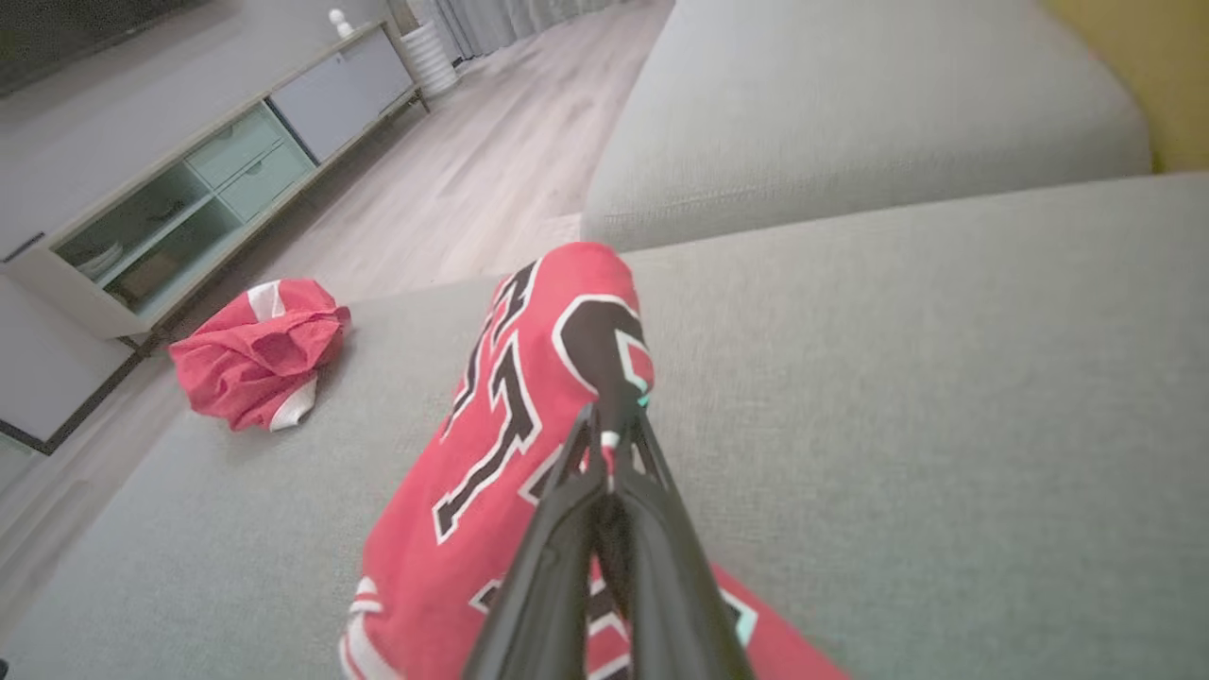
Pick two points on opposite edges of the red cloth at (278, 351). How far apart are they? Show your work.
True span ≈ 15.0 cm
Endpoints: (197, 411), (341, 306)
Span in pixels = sqrt((341 - 197)^2 + (411 - 306)^2) = 178 px
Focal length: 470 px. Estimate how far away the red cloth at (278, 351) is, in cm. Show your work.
Depth = focal length * true span / span in pixels = 470 * 15.0 / 178 = 39.6 cm
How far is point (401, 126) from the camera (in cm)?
277.7
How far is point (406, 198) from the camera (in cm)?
188.8
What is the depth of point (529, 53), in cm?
285.3
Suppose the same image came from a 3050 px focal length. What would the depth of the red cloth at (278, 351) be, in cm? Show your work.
Depth = focal length * true span / span in pixels = 3050 * 15.0 / 178 = 257.0 cm
